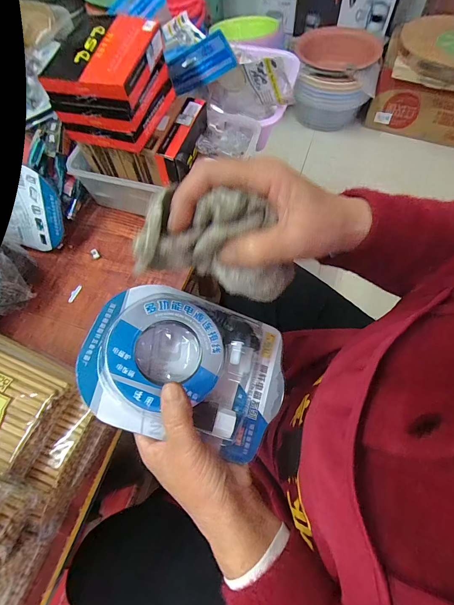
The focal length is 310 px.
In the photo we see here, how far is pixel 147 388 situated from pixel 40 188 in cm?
39.0

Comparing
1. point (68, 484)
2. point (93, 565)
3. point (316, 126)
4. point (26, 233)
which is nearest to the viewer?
point (68, 484)

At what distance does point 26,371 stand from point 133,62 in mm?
382

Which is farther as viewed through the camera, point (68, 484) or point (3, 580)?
point (68, 484)

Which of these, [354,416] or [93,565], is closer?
[354,416]

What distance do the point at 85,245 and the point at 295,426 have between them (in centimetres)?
43.7

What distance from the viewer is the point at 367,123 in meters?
1.288

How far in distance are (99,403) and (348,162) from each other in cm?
148.5

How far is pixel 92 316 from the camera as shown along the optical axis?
0.471 metres

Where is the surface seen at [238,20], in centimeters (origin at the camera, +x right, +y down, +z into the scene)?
(4.7, -108.5, 121.2)

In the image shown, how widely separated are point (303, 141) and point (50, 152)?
1166 mm

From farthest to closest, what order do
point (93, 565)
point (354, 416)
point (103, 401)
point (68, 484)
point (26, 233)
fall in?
point (26, 233), point (93, 565), point (68, 484), point (103, 401), point (354, 416)

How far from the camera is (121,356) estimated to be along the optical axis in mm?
238

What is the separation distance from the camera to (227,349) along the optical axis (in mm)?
267

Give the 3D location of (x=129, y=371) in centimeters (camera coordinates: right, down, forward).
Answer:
(-7.4, 5.4, 23.7)

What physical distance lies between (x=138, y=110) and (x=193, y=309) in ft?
0.995

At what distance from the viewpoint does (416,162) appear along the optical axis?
136.2 centimetres

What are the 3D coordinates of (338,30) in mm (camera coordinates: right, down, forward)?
(458, -1107, 1260)

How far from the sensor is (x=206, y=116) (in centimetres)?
50.8

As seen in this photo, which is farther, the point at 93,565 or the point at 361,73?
the point at 361,73

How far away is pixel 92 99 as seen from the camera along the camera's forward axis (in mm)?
384

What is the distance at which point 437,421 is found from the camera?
0.152 meters

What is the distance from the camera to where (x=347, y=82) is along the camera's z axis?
1.115 m
